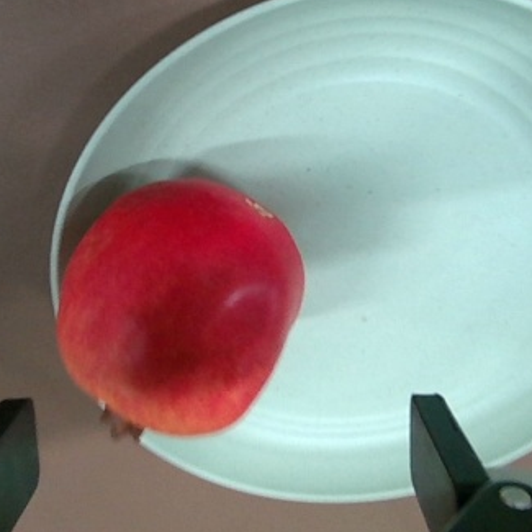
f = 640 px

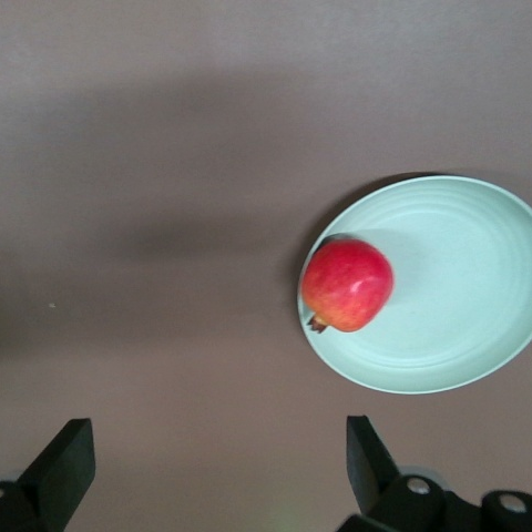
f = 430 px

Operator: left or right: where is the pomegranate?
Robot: right
